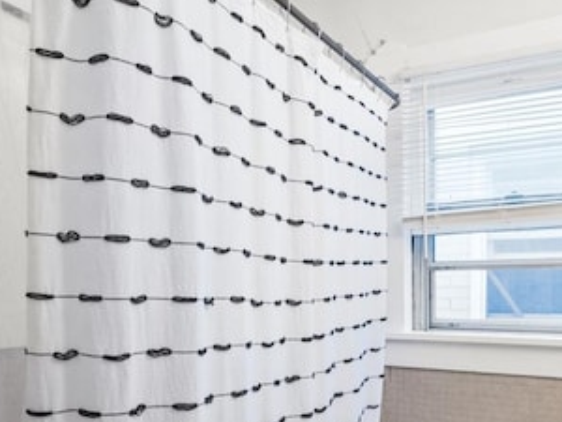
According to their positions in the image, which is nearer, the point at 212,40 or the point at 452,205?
the point at 212,40

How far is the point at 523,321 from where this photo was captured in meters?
2.21

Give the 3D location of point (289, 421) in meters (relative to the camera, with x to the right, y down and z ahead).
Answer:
(0.02, 0.50, 1.38)

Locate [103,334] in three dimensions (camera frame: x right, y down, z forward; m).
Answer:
(-0.28, 0.19, 0.90)

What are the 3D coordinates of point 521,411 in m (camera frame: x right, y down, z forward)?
(0.83, 0.70, 2.06)

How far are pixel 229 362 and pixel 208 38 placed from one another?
62 cm

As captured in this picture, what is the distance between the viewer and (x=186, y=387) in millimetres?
1003

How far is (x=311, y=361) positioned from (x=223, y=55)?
741mm

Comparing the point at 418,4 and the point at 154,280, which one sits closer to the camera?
the point at 154,280

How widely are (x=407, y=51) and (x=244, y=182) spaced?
4.64ft

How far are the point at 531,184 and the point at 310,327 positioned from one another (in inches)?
45.5

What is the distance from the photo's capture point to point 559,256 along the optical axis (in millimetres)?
2175

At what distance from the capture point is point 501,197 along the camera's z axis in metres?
2.24

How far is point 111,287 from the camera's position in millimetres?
909

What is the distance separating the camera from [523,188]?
2206 mm

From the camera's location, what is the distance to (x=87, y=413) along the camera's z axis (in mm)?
887

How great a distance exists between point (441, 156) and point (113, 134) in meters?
1.67

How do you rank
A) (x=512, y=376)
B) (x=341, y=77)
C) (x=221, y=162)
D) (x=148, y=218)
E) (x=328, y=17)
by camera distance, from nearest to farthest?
(x=148, y=218) → (x=221, y=162) → (x=341, y=77) → (x=512, y=376) → (x=328, y=17)

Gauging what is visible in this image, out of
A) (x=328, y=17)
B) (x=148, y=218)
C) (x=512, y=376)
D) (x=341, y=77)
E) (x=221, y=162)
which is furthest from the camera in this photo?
(x=328, y=17)

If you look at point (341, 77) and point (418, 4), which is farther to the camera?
point (418, 4)

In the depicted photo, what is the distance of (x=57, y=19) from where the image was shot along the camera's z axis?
92 cm

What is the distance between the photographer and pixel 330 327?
1586 millimetres

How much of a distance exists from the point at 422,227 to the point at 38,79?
1.72m
